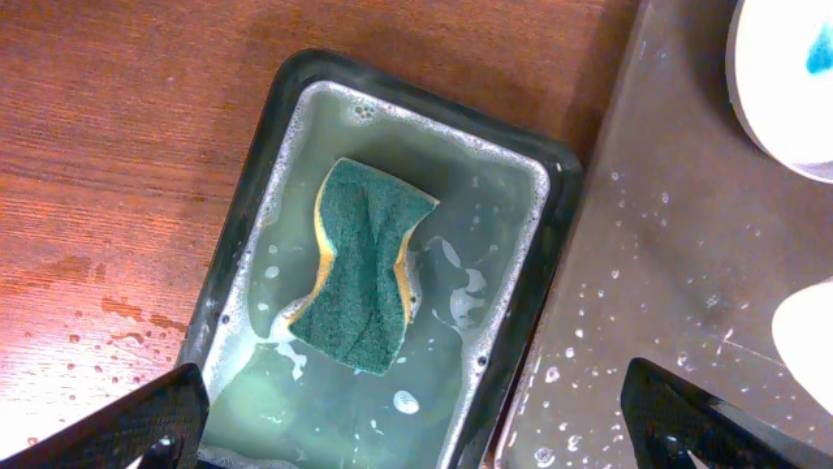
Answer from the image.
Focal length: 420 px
- I need to line up with the yellow-and-green sponge located at <366, 262>. How far sideways? In inches, please.
= left: 1.3
- Suppose you drive the end effector forward by 4 in. Would you still come up short of the yellow-and-green sponge located at <366, 262>? True or false?
= true
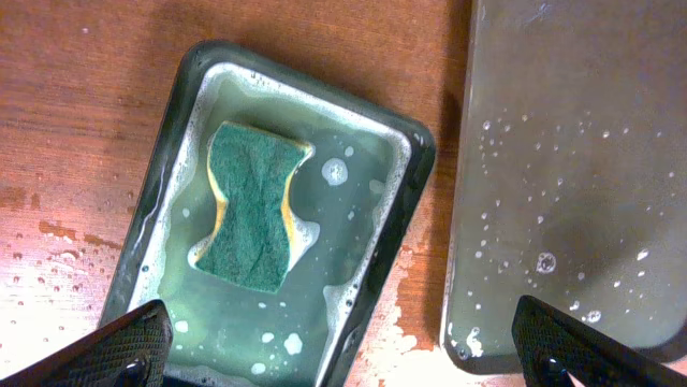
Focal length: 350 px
- I need to line up with the big tray located at <581, 161>. How far sideways? In inches, please.
= right: 8.7
- Suppose you drive the end effector forward by 8 in. Would you still come up short of the green-and-yellow sponge located at <252, 204>? True or false?
= false
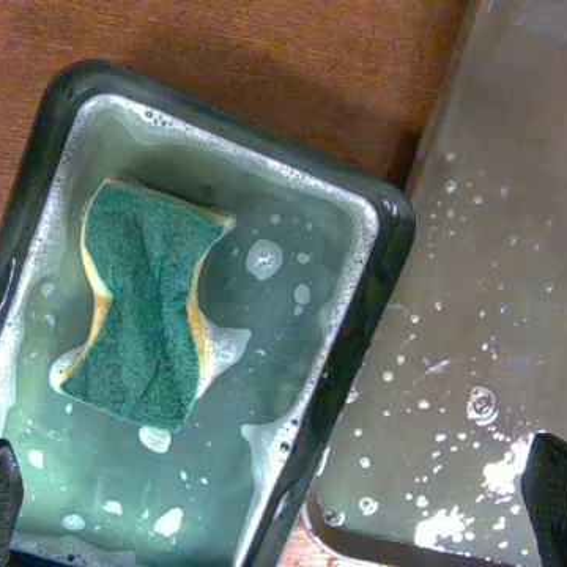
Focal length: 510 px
- I need to line up with the wet tray located at <558, 188>. How far sideways? In inches, please.
= right: 6.7
- Suppose you drive the end effector forward by 20 in. Would you still come up short of the wet tray located at <558, 188>? True or false?
= false
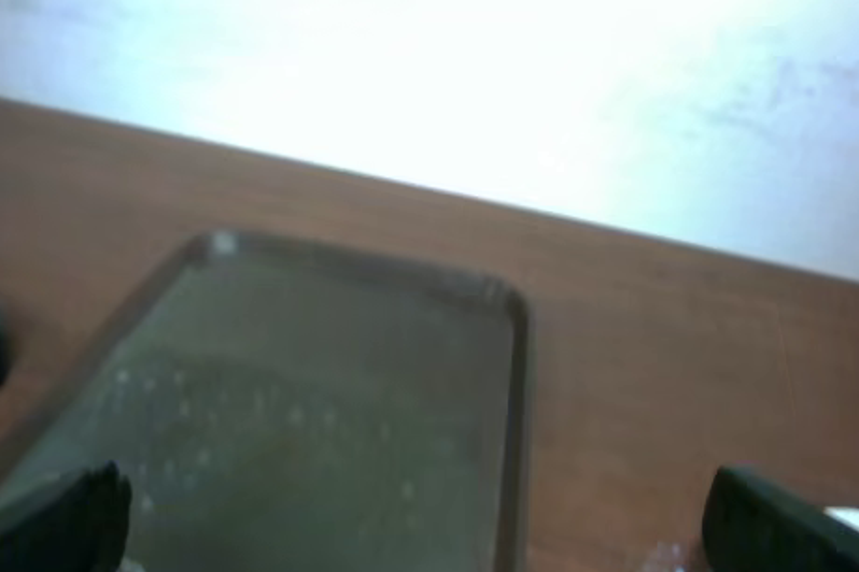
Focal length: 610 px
- I need to line up with the tray located at <305, 425>. How far sideways? In inches, please.
= left: 2.8
- Suppose you drive the end effector forward by 12 in. Would you still come up short of the tray located at <305, 425>? True or false?
= false
